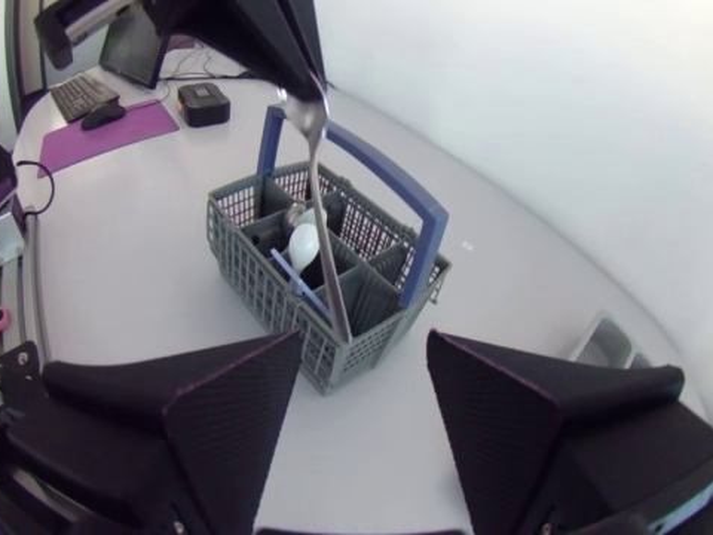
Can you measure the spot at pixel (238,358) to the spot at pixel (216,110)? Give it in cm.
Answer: 74 cm
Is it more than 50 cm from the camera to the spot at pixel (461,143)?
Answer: yes
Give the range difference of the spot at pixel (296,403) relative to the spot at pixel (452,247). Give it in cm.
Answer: -22 cm
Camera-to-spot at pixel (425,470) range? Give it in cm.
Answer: 29 cm
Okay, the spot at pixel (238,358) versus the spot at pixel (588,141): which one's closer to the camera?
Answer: the spot at pixel (238,358)
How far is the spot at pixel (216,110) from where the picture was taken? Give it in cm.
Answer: 65 cm
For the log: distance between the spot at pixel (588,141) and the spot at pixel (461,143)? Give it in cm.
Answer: 32 cm
